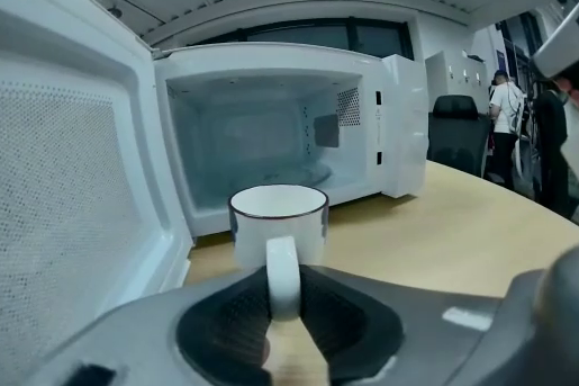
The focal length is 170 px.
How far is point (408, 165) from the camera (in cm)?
25.7
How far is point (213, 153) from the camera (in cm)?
43.8
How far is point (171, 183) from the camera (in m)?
0.174
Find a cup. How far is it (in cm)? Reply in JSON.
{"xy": [278, 223], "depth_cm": 10.3}
